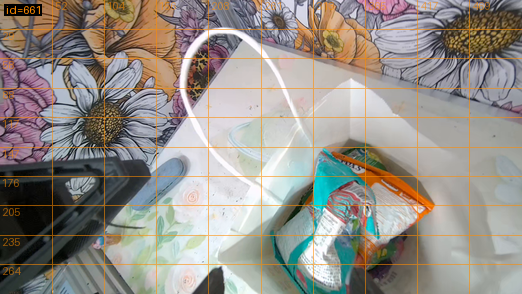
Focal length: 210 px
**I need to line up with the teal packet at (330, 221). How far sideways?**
Right 0.036 meters.

